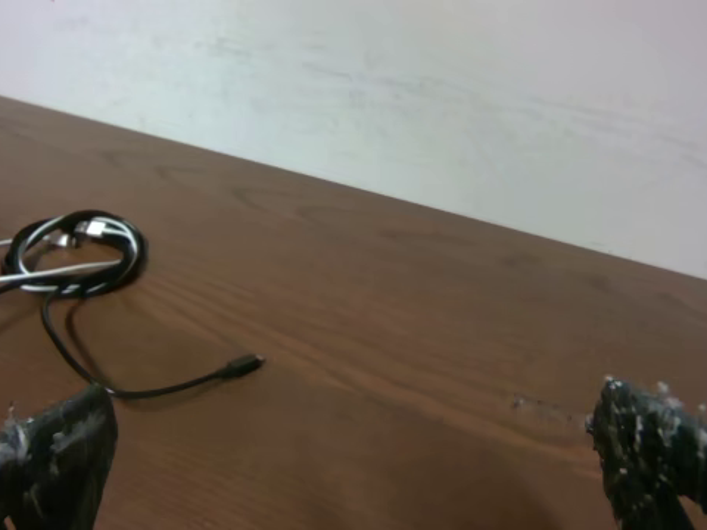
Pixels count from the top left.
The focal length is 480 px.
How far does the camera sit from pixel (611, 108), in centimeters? It's roughly 51.4 cm from the lens.
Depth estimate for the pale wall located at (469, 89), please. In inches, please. Depth: 21.6 in.
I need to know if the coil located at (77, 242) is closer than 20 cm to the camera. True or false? False.
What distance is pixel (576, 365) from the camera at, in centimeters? I'd estimate 39.6 cm.
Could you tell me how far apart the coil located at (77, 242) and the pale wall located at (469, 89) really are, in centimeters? 44.3 cm or so.
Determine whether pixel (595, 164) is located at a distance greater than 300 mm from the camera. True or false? True.
